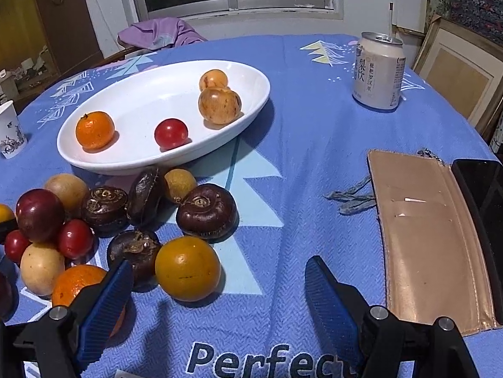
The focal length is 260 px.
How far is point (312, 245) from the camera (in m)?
0.16
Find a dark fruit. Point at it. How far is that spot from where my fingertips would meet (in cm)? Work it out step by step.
Where the fingertips would meet: pixel (222, 262), depth ≈ 12.9 cm
Dark fruit: pixel (208, 214), depth ≈ 17.1 cm
Forward = object depth − fingertip depth = 17.1 − 12.9 = 4.2 cm
Right of the fingertips ≈ -0.9 cm
Down from the fingertips ≈ -2.1 cm
Total distance = √(forward² + right² + down²) = √(4.2² + (-0.9)² + (-2.1)²) = 4.8 cm
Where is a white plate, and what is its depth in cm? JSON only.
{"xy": [154, 95], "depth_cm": 36.0}
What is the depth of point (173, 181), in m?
0.20
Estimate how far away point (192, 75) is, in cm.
36.6
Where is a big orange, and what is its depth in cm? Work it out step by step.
Location: (187, 264)
Edge pixels: (175, 238), (200, 299)
Size in the image = √((200 − 175)² + (299 − 238)²) = 66 px
Real size ≈ 3.7 cm
Depth = focal length × real size ÷ size in the image = 260 × 3.7 ÷ 66 = 14.6 cm
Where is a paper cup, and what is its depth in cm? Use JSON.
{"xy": [1, 124], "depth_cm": 30.1}
